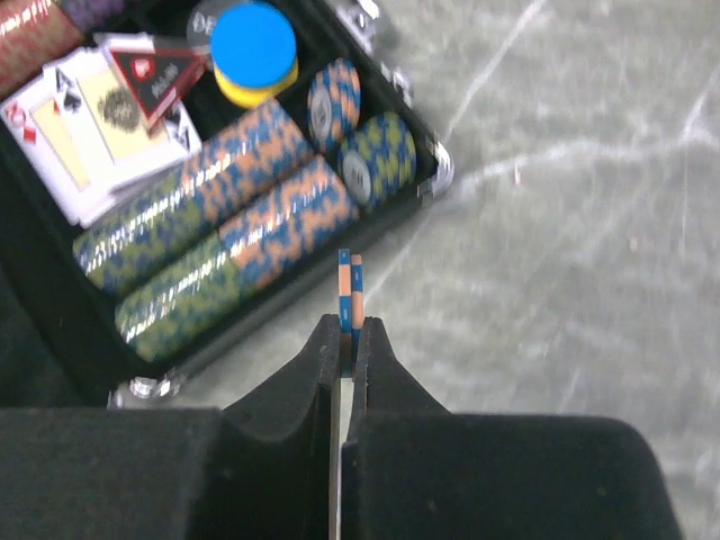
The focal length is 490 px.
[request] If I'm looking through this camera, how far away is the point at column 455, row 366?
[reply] About 11 in from the camera.
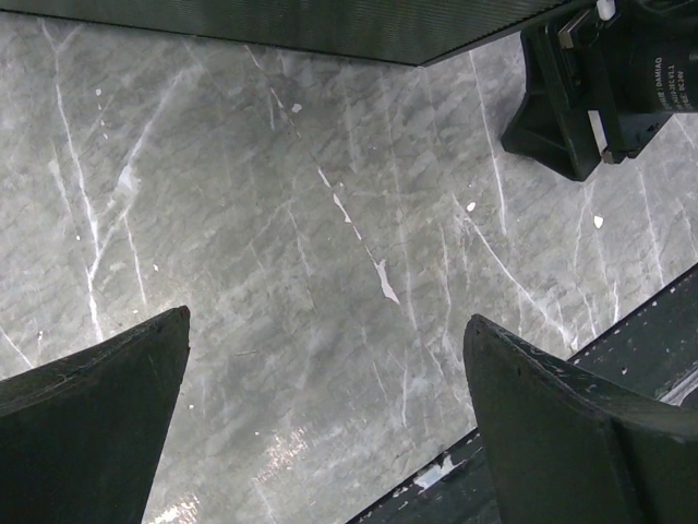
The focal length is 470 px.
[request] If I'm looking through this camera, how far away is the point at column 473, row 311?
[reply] About 13 in from the camera.
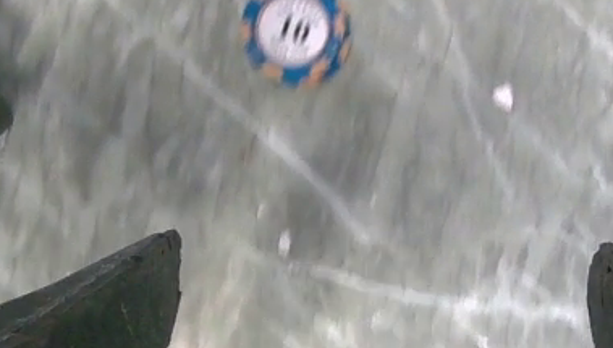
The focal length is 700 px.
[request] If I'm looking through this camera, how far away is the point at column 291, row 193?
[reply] About 11 in from the camera.
